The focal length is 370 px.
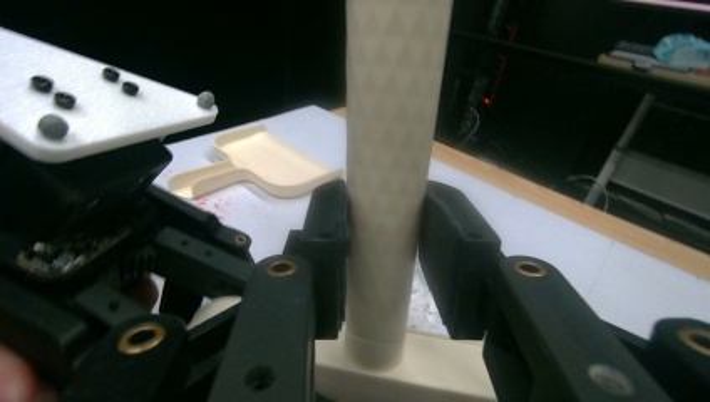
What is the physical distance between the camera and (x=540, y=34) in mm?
1611

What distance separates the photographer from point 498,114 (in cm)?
188.1

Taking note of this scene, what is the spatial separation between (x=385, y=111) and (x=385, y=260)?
39 millimetres

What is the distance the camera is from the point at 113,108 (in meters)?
0.112

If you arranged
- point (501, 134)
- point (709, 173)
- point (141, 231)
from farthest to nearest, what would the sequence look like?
point (501, 134) → point (709, 173) → point (141, 231)

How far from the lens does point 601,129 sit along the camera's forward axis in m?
1.500

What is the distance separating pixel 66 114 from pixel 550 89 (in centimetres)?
187.9

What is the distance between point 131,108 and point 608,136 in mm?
1781

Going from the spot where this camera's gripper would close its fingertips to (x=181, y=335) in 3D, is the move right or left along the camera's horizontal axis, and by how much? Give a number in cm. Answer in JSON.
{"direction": "left", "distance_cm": 3.8}

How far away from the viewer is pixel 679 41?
103.6 cm

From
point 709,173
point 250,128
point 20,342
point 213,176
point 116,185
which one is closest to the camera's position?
point 20,342

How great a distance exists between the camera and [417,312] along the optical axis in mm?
307

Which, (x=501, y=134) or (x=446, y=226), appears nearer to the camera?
(x=446, y=226)

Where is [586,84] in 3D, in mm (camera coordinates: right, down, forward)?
(970, -484, 1507)

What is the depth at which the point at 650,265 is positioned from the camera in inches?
15.19

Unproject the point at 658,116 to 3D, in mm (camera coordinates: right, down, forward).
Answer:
(1127, -312, 1337)

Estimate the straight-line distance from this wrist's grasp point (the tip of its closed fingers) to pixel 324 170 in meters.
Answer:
0.377

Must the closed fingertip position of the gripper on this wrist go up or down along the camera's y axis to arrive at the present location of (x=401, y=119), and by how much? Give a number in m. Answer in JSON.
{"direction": "up", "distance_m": 0.025}

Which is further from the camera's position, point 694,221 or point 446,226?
point 694,221

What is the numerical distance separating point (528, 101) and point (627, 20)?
47.4cm

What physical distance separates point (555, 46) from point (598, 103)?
1.023ft

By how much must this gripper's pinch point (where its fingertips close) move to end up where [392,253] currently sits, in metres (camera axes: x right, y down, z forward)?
(0.001, 0.007, -0.017)

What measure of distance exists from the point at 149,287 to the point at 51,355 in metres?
0.063

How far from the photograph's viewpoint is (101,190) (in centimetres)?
11.4

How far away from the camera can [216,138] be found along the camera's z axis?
0.498 meters

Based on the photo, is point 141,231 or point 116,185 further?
point 141,231

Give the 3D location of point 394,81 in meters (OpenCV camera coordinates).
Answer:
(0.009, -0.025, 0.077)
